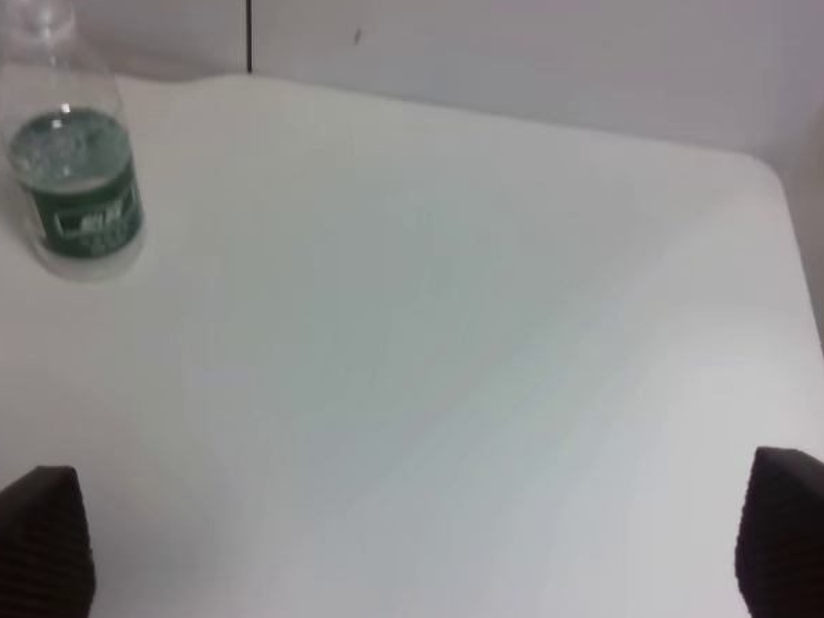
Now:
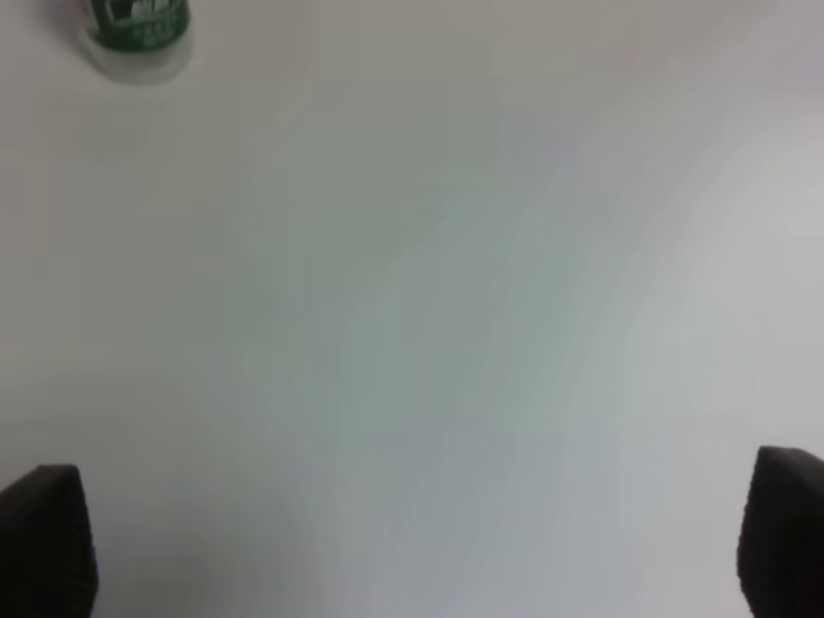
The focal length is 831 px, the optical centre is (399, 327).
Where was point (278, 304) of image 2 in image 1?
[212, 543]
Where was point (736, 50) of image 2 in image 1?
[677, 263]
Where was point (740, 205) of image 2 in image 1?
[677, 436]
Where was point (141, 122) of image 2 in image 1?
[84, 324]
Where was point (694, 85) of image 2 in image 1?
[636, 300]
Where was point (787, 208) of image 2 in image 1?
[722, 440]
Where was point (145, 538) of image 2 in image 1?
out of view
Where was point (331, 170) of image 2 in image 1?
[276, 384]
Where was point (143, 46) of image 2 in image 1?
[91, 252]
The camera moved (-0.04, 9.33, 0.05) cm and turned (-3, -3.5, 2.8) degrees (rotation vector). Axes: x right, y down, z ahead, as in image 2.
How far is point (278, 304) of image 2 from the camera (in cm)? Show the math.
In image 1: (212, 543)
Lens distortion: small
Without the rotation = (212, 543) rotated by (3, 3.5, -2.8) degrees = (276, 502)
Disparity in y = 502 - 304 = 198 px
Pixels from centre = 502 - 327 = 175 px
Depth = (focal length * move down - pixels from centre * move ahead) / disparity = (831 * 9.33 - 175 * 0.05) / 198 = (7753.23 - 8.75) / 198 = 7744.48 / 198 = 39.1 cm
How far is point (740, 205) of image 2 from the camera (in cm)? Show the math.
In image 1: (677, 436)
Lens distortion: small
Without the rotation = (677, 436) rotated by (3, 3.5, -2.8) degrees = (737, 379)
Disparity in y = 379 - 205 = 174 px
Pixels from centre = 379 - 327 = 52 px
Depth = (focal length * move down - pixels from centre * move ahead) / disparity = (831 * 9.33 - 52 * 0.05) / 174 = (7753.23 - 2.6) / 174 = 7750.63 / 174 = 44.5 cm
